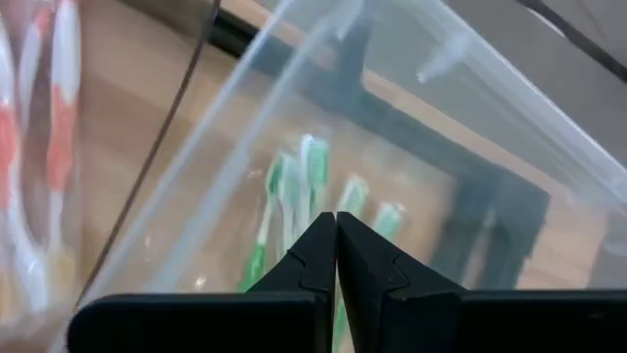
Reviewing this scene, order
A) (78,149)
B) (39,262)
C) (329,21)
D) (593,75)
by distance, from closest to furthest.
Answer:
(39,262)
(78,149)
(329,21)
(593,75)

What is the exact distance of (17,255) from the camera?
16.1 cm

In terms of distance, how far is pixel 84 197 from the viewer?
19.3 cm

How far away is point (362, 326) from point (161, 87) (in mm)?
193

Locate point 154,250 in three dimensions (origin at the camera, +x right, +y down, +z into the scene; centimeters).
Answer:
(-10.2, 5.0, 20.6)

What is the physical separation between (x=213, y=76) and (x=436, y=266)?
226 mm

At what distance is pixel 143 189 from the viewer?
204 millimetres

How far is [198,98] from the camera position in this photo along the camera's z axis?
0.213 metres

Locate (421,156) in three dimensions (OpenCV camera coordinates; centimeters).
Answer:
(8.8, -1.4, 25.7)

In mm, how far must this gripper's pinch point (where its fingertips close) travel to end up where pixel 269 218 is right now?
118

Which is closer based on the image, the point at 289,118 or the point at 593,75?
the point at 289,118

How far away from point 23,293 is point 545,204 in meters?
0.372

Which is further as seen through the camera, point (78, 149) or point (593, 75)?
point (593, 75)

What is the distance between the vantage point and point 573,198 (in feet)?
1.001

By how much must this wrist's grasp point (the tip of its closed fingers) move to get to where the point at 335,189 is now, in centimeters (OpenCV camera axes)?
(0.7, -0.7, 12.5)

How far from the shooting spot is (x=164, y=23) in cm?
20.4

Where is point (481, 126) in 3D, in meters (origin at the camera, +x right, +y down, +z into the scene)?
(0.144, -0.041, 0.269)

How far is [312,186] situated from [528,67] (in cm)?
153.9

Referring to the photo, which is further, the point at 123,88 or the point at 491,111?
the point at 491,111

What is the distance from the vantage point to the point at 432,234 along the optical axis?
262 millimetres

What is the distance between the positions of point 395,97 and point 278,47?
0.312 feet

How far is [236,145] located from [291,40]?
82 mm

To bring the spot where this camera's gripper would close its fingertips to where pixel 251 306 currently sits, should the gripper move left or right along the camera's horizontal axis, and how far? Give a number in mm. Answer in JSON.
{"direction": "left", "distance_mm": 17}

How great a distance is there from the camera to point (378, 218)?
0.246 meters

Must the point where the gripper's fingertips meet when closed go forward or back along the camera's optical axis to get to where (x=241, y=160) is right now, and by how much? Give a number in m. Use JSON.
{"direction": "forward", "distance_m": 0.111}

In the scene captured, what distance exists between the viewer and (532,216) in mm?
274

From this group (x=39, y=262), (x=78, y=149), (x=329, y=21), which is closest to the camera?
(x=39, y=262)
